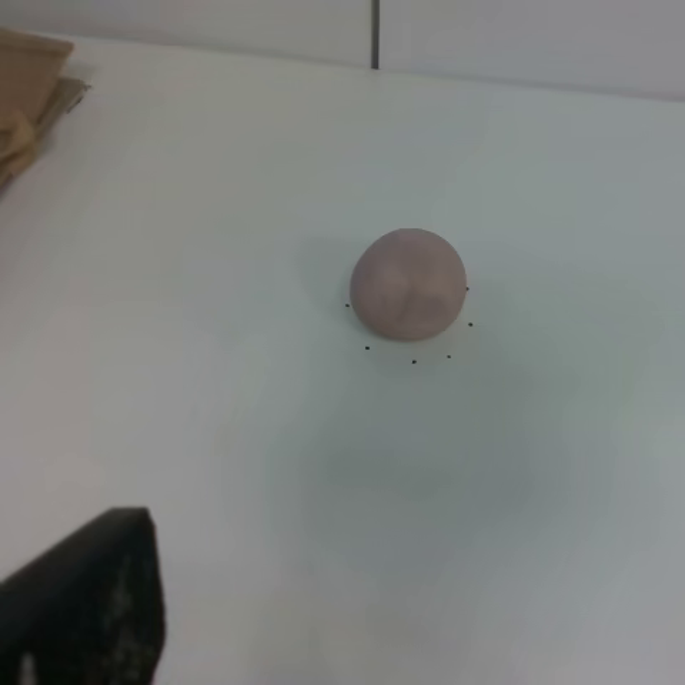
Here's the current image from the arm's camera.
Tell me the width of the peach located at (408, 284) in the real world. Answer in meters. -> ~0.067 m.
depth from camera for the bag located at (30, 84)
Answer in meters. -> ~0.577 m.
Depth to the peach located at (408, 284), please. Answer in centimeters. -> ~48.0 cm.
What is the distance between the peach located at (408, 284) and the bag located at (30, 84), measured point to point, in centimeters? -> ~30.4 cm.
